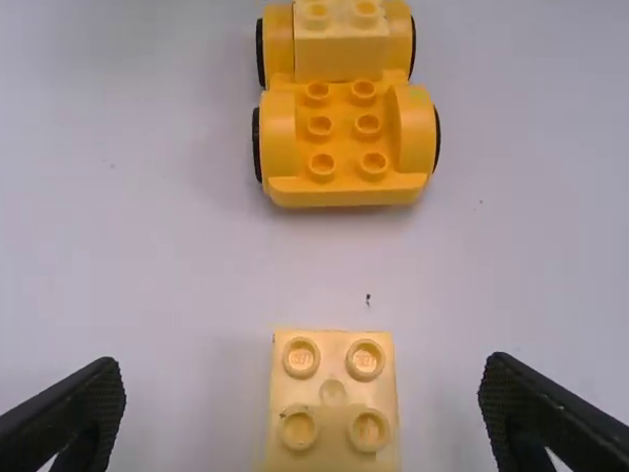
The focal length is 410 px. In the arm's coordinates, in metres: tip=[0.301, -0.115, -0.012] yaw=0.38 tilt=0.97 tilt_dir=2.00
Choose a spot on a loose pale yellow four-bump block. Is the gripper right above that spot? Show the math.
Loose pale yellow four-bump block: at (333, 420)
Spot straight below the gripper: (306, 385)
Offset right in the picture ≈ 0.007 m
Offset up in the picture ≈ -0.008 m
Picture right, in the arm's axes = (cos(yaw), sin(yaw)) = (cos(0.38), sin(0.38)) = (0.929, 0.371)
Picture up, in the arm's axes = (-sin(yaw), cos(yaw)) = (-0.371, 0.929)
Move = offset right × picture right + offset up × picture up = 0.007 × (0.929, 0.371) + (-0.008) × (-0.371, 0.929) = (0.009, -0.005) m
New position = tip + move = (0.301, -0.115) + (0.009, -0.005) = (0.310, -0.120) m
Distance to move = √(0.009² + (-0.005)²) = 0.010 m
Lined up (within 0.02 m)? 0.010 < 0.02, so yes
